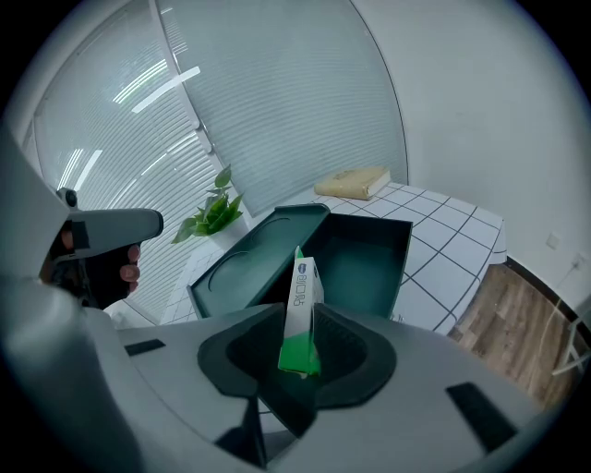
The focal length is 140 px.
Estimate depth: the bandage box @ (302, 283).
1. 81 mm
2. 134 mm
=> 2. 134 mm
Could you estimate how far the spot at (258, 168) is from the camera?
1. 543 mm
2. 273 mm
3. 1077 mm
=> 1. 543 mm
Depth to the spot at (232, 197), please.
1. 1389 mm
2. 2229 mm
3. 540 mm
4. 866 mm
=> 3. 540 mm
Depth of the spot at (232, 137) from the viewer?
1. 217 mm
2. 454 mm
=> 2. 454 mm
